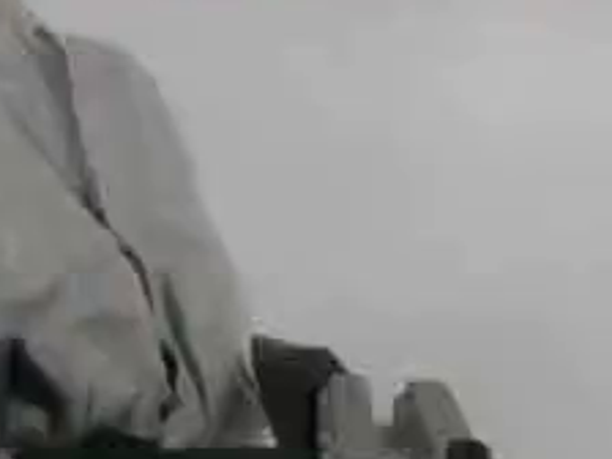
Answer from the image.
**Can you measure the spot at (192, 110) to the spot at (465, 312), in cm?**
about 13.1 cm

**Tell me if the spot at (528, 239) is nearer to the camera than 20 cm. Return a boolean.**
false

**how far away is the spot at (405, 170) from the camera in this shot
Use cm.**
about 33.8 cm

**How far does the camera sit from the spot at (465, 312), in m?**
about 0.276 m

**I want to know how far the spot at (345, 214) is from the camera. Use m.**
about 0.307 m

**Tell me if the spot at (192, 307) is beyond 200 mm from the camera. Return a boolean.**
true

